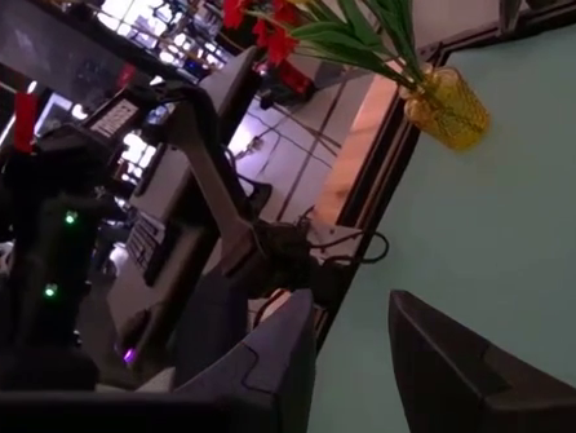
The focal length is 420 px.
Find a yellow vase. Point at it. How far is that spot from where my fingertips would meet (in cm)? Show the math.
Where the fingertips would meet: at (355, 305), depth ≈ 10.9 cm
Yellow vase: at (444, 110), depth ≈ 46.2 cm
Ahead = object depth − fingertip depth = 46.2 − 10.9 = 35.3 cm
Right of the fingertips ≈ 13.2 cm
Down from the fingertips ≈ -15.4 cm
Total distance = √(ahead² + right² + down²) = √(35.3² + 13.2² + (-15.4)²) = 40.7 cm
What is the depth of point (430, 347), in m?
0.077
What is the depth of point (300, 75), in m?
3.315
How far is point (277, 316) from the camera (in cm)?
8.8
